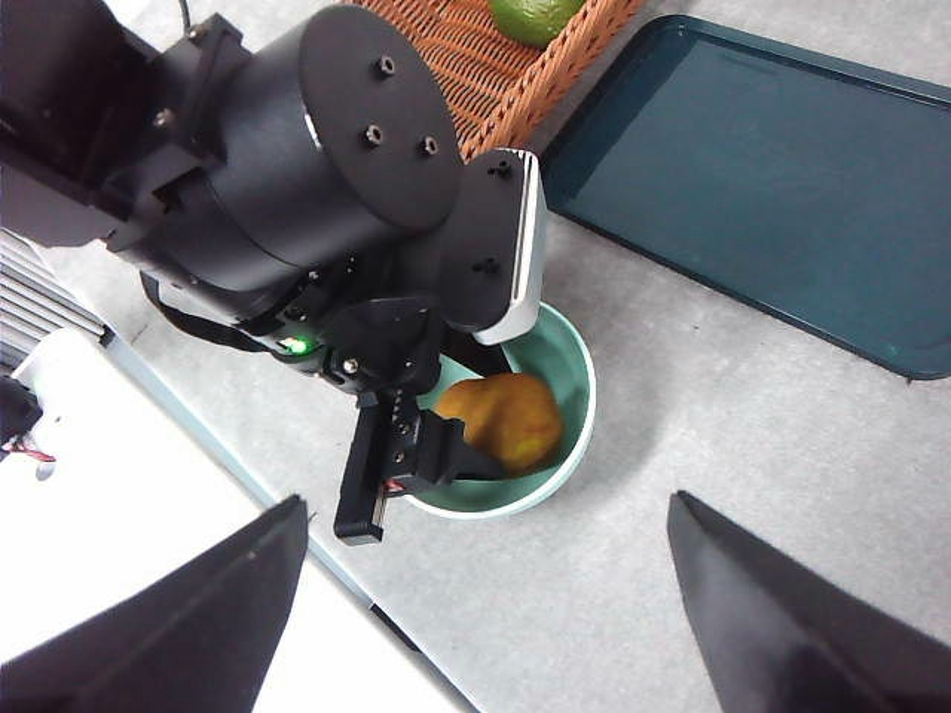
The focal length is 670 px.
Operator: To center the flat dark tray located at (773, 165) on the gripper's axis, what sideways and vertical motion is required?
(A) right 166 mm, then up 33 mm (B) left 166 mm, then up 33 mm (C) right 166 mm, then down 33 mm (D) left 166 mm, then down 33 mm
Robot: A
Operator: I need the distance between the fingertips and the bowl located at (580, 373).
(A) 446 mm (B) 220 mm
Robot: B
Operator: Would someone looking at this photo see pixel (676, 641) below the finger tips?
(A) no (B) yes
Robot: B
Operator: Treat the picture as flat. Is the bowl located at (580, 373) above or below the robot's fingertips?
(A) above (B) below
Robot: A
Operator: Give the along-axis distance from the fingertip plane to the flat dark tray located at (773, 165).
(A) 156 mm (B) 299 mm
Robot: B
